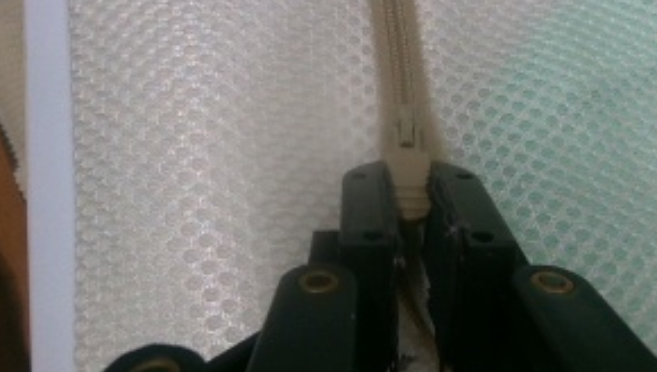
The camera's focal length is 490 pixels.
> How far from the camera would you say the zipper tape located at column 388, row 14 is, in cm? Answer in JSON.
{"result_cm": 12.7}
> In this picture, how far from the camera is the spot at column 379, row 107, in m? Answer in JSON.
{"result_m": 0.109}
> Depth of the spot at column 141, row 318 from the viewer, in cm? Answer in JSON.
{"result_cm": 11.5}
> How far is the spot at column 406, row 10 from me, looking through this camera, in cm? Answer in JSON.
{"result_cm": 12.9}
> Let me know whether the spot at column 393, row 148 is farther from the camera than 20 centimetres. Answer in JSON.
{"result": false}
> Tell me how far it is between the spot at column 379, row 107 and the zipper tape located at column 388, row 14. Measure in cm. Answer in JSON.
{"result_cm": 3.2}
